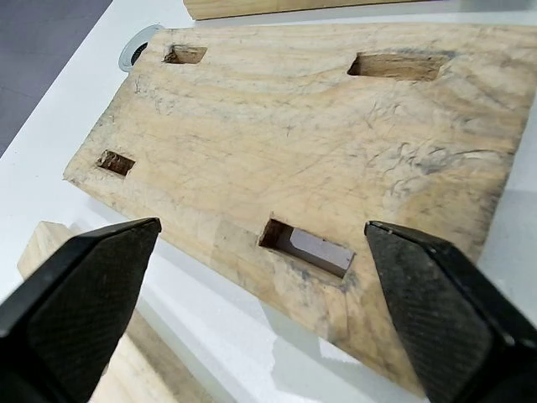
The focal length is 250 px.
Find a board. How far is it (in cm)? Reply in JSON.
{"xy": [239, 134], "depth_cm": 13.8}
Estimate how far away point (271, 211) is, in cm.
11.7
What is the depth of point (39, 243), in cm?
17.5
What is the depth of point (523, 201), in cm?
10.7
